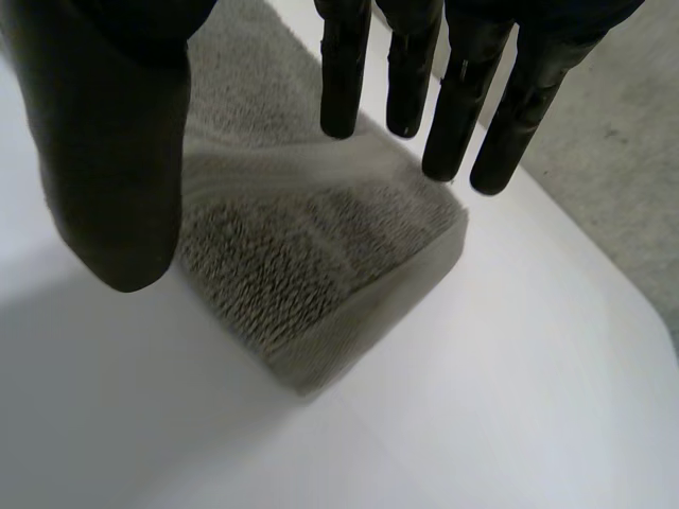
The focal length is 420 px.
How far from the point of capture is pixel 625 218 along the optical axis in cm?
55.4

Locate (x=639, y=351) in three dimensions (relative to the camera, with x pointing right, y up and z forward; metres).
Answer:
(0.336, -0.111, 0.458)

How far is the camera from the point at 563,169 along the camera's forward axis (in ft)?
1.875

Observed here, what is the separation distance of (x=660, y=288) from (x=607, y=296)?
12.9 cm

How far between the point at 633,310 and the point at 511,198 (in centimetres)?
21.1

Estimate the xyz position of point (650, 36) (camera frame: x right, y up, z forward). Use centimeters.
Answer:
(36.7, 25.0, 48.3)

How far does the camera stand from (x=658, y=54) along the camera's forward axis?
48.4cm

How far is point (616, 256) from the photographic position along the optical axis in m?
0.572

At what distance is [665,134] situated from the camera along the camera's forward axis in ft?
1.655

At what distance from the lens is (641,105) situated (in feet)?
1.664

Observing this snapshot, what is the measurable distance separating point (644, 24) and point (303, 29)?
15.58 inches

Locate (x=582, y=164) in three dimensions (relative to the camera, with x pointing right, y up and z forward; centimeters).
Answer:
(33.3, 11.6, 55.8)

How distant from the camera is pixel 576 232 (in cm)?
56.6

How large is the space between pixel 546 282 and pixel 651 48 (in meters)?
0.314

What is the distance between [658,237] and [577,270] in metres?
0.151

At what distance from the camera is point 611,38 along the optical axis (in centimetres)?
50.1

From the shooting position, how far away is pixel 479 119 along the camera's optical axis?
0.599 meters

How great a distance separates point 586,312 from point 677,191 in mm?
225
